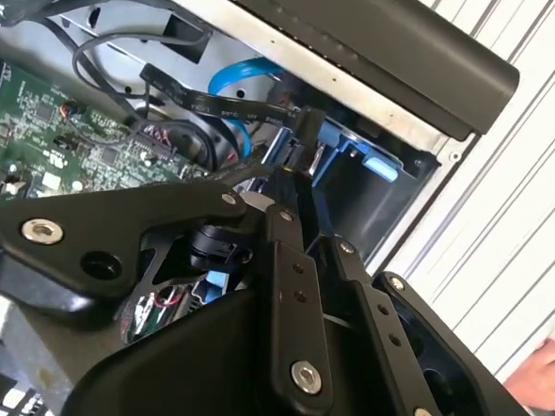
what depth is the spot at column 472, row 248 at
approx. 35.0 cm
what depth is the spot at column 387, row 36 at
approx. 14.4 cm
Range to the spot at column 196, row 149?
approx. 31.5 cm
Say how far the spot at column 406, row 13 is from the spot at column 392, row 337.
approx. 12.4 cm
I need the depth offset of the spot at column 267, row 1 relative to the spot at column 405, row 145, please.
approx. -3.1 cm
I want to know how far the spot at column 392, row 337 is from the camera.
approx. 8.5 cm
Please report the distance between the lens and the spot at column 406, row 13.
approx. 14.5 cm
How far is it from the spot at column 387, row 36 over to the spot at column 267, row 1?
approx. 4.8 cm
